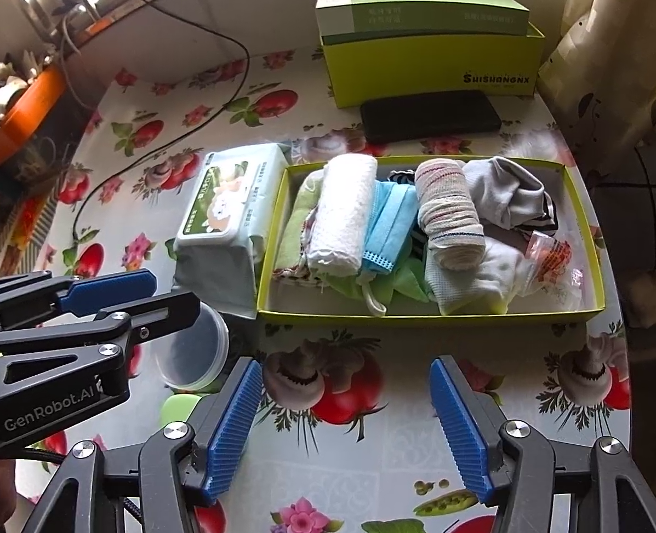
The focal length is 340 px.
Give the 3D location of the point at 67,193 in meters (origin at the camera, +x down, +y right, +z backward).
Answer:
(-0.129, -0.451, -0.443)

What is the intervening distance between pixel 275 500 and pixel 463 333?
0.205 meters

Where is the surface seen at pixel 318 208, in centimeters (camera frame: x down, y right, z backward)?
(-4.4, -0.7, -25.2)

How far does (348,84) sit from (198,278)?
0.932 ft

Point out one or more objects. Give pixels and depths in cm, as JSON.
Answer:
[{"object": "shallow green tray", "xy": [563, 250], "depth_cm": 21.6}, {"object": "flat black case", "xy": [428, 114], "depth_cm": 35.4}, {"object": "worktop", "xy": [387, 455], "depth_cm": 22.2}, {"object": "green shoebox", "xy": [431, 68], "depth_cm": 34.0}]

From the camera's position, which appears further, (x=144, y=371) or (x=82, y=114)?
(x=82, y=114)

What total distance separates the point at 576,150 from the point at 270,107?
46.0cm

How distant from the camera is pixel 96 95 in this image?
538 millimetres

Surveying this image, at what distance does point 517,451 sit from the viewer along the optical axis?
0.063 metres

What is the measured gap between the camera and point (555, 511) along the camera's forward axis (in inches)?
6.40

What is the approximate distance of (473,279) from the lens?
8.70 inches

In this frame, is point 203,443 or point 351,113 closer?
point 203,443

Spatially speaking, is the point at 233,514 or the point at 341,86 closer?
the point at 233,514

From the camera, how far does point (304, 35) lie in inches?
18.41

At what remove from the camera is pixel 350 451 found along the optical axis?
0.229 metres

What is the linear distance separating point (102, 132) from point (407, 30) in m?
0.535

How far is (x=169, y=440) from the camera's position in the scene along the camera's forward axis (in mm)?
71

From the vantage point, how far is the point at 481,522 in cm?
17.9
